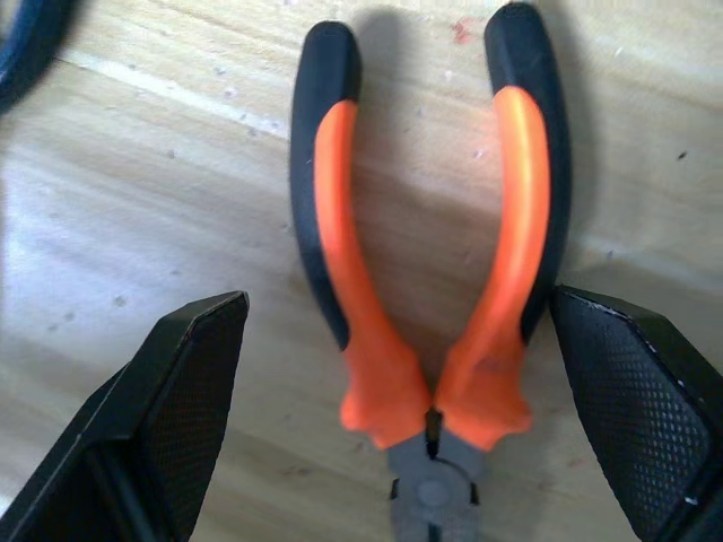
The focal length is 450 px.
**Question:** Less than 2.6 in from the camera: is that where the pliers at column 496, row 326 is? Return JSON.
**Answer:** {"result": false}

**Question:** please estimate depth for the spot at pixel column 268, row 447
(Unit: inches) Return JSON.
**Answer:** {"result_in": 4.8}

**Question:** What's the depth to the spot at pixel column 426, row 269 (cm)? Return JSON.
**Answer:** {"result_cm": 10.7}

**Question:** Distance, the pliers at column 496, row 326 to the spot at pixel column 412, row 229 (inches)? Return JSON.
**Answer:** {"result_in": 1.2}

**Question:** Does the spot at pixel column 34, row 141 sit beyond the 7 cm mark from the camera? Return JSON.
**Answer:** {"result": true}

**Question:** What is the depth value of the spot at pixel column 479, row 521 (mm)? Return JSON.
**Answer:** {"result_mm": 116}

